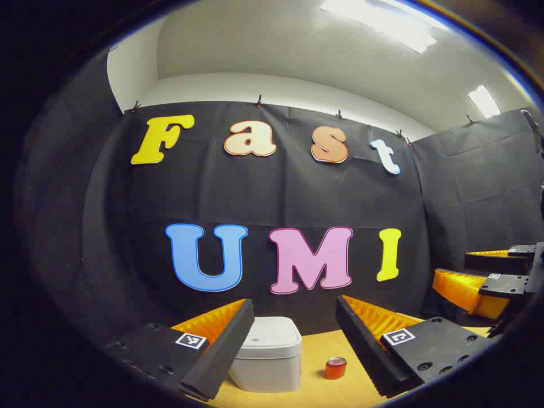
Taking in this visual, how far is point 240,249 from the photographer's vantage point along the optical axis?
0.667m

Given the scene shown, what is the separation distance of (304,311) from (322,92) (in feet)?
7.921

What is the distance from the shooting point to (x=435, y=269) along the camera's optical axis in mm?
654

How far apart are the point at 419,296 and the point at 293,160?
1168 mm

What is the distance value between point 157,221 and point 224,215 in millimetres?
300

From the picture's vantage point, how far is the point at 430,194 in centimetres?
75.8

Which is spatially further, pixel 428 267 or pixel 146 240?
pixel 428 267

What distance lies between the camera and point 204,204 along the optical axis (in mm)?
689

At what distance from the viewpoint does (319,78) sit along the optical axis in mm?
1771

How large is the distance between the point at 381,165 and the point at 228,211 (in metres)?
0.833

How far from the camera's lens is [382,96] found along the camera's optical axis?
1812 mm

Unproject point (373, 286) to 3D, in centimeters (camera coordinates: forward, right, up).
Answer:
(70.4, 49.1, -46.5)

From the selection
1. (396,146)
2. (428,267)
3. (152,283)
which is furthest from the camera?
(396,146)

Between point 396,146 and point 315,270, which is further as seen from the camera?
point 396,146

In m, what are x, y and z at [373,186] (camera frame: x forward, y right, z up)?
(0.803, 0.504, 0.106)

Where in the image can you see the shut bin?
[268, 354]

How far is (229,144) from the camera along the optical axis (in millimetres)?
776

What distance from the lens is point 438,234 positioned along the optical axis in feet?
2.228
